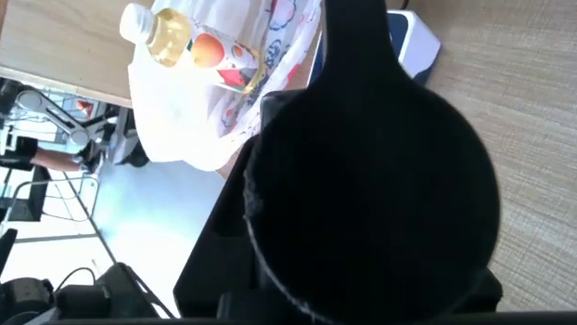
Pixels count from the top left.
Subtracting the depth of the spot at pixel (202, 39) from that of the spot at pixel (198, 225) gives 56.3 in.
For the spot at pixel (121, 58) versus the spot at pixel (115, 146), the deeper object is the spot at pixel (115, 146).
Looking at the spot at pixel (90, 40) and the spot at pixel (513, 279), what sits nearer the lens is the spot at pixel (513, 279).
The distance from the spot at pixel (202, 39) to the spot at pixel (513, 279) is 15.1 in.
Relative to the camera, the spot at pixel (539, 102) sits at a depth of 9.2 in.
